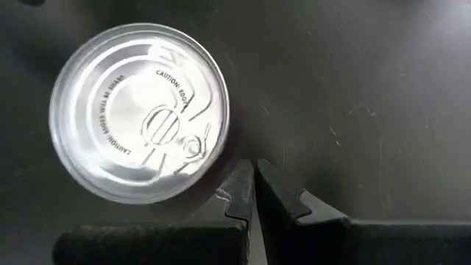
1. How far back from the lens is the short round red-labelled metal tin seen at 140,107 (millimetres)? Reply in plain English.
Measured from the camera, the short round red-labelled metal tin seen at 140,107 is 137 millimetres away.
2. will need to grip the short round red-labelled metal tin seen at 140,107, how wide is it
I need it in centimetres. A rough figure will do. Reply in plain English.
The true width of the short round red-labelled metal tin seen at 140,107 is 10 centimetres.
